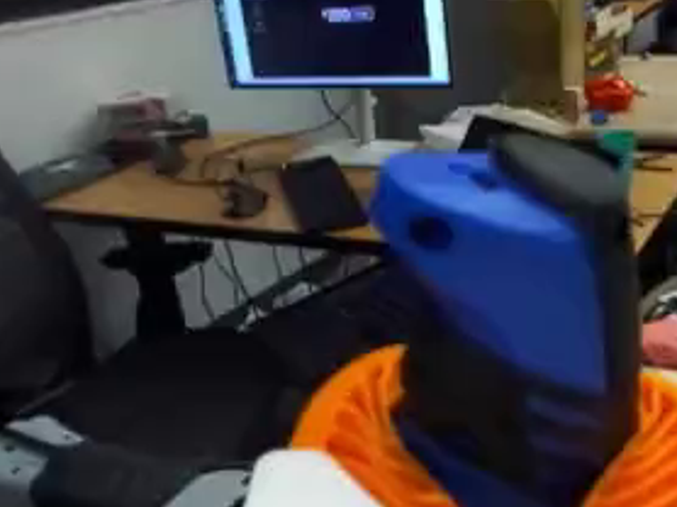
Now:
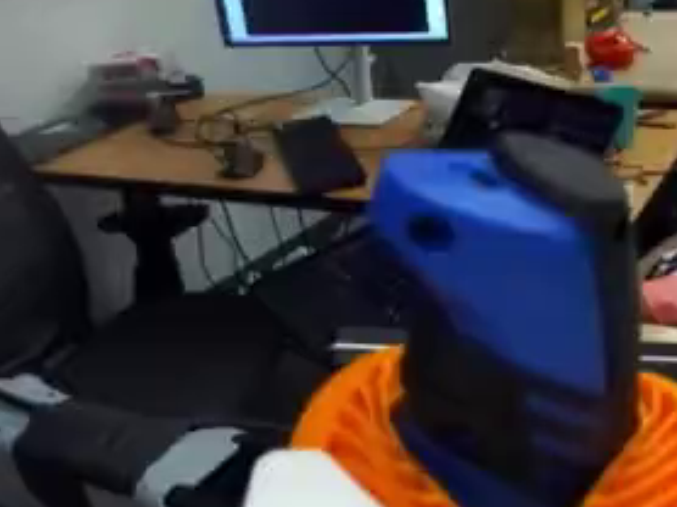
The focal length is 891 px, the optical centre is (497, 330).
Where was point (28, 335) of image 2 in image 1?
[29, 371]
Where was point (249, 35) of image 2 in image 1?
[254, 77]
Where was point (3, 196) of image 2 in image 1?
[10, 232]
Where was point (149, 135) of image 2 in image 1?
[154, 174]
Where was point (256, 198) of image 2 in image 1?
[259, 237]
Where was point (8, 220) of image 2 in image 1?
[14, 257]
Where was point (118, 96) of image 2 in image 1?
[124, 135]
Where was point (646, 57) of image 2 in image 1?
[643, 101]
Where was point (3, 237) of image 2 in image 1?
[9, 274]
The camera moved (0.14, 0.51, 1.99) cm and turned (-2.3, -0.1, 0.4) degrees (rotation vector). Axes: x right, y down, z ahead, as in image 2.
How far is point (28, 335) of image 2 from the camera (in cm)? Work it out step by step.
Match in image 1: (29, 371)
Lens distortion: small
Corrected for the turn = (29, 371) rotated by (2.3, 0.1, -0.4) degrees = (32, 338)
Shift in x = 32 - 28 = 4 px, too small to triangulate
Depth by eye: about 140.6 cm
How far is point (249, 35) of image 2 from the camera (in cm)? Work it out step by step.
Match in image 1: (254, 77)
Lens distortion: small
Corrected for the turn = (254, 77) rotated by (2.3, 0.1, -0.4) degrees = (251, 40)
Shift in y = 40 - 35 = 5 px, too small to triangulate
Depth by eye: about 208.0 cm
